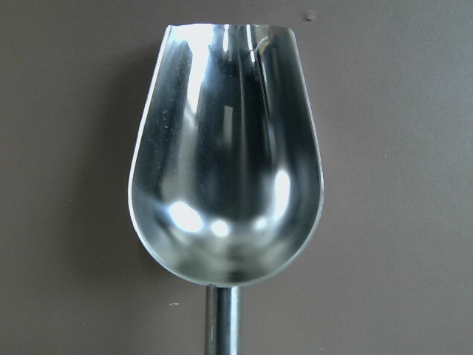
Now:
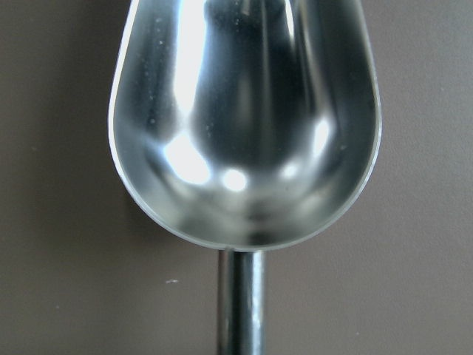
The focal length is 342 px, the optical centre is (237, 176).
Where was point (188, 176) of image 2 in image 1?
[185, 226]
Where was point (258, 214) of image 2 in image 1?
[237, 255]
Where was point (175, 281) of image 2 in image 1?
[176, 304]
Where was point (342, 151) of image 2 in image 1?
[300, 208]
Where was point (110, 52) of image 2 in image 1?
[129, 128]
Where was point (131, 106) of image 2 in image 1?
[145, 175]
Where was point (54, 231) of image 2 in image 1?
[83, 264]
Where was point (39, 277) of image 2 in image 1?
[71, 300]
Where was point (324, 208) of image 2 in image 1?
[287, 252]
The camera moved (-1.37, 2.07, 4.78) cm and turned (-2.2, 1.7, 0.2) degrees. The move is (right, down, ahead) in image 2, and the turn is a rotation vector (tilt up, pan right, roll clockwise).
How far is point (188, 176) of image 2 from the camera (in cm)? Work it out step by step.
In image 1: (185, 226)
Lens distortion: small
With the camera's turn undone = (185, 226) rotated by (2.2, -1.7, -0.2) degrees = (175, 213)
Shift in y = 213 − 176 = 37 px
Pixels from centre = 213 − 176 = 37 px
Depth = (focal length × move down − pixels from centre × move ahead) / shift = (342 × 2.07 − 37 × 4.78) / 37 = (707.94 − 176.86) / 37 = 531.08 / 37 = 14.4 cm
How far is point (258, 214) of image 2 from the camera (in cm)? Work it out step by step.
In image 1: (237, 255)
Lens distortion: small
With the camera's turn undone = (237, 255) rotated by (2.2, -1.7, -0.2) degrees = (227, 241)
Shift in x = 227 − 258 = -31 px
Pixels from centre = 227 − 237 = -10 px
Depth = (focal length × move right − pixels from centre × move ahead) / shift = (342 × (-1.37) − (-10) × 4.78) / (-31) = (-468.54 − (-47.8)) / (-31) = -420.74 / (-31) = 13.6 cm
